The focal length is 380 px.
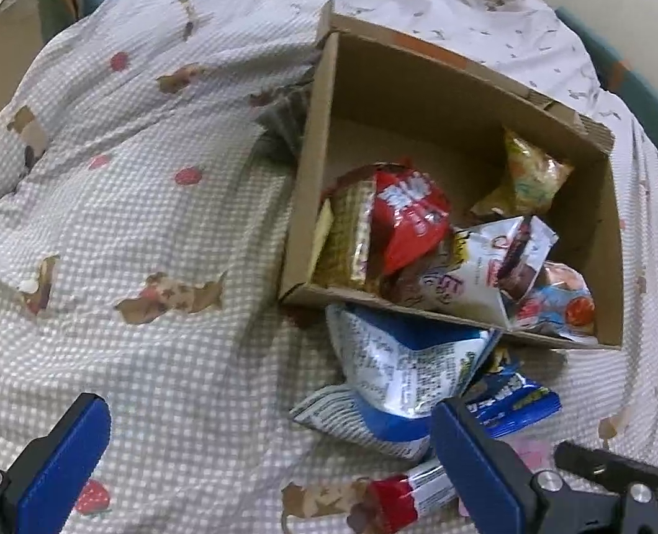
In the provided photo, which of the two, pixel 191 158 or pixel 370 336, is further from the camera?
pixel 191 158

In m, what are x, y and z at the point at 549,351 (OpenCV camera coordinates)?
(0.208, 0.073, 0.307)

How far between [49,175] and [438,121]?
35.0 centimetres

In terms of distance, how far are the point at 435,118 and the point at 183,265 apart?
24.0cm

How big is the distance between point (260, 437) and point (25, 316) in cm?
18.5

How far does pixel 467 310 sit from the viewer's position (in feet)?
0.810

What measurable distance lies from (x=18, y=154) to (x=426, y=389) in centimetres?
38.2

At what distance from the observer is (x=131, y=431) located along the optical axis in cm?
18.6

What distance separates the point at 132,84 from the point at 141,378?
292mm

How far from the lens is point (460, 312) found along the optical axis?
250 mm

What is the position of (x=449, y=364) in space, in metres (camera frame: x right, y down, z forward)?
(0.068, 0.052, 0.201)

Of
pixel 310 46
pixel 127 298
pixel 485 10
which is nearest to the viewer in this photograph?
pixel 127 298

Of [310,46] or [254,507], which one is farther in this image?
[310,46]

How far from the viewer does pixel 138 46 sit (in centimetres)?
33.0

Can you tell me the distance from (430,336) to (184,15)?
0.461 meters

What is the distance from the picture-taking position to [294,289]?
8.27 inches

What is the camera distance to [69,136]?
0.288 meters

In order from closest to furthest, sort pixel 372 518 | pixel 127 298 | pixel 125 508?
pixel 125 508 < pixel 372 518 < pixel 127 298

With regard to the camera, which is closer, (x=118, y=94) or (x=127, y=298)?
(x=127, y=298)

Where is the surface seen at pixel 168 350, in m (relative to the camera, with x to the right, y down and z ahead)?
(-0.095, 0.050, 0.210)

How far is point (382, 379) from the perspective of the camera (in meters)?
0.194

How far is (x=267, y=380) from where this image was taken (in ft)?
0.749

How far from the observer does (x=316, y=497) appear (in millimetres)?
201
